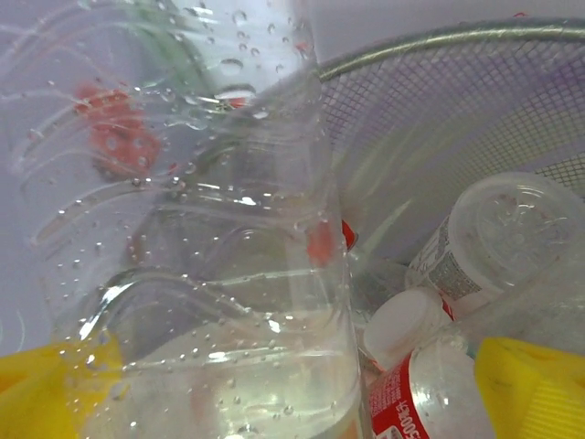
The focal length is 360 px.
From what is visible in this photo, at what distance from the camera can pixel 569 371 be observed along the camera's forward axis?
0.070 metres

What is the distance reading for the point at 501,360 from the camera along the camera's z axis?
84mm

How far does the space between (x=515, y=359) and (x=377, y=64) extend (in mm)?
118

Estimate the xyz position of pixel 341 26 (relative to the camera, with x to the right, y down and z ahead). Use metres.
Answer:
(0.047, -0.187, 0.346)

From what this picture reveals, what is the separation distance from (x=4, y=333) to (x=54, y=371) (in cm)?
21.6

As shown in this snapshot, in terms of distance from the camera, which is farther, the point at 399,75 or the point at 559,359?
the point at 399,75

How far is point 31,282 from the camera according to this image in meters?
0.244

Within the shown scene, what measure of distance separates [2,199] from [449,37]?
0.898ft

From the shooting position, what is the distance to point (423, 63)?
15.1 centimetres

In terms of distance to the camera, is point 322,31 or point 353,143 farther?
point 322,31

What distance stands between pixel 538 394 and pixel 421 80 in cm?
13.0

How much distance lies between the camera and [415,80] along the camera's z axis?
15.8cm

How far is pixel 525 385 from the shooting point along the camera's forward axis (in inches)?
3.01

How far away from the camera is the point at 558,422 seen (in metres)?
0.067

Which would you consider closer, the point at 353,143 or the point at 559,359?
the point at 559,359

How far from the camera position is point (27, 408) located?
65 mm

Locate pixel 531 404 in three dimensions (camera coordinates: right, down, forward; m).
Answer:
(0.050, 0.039, 0.075)

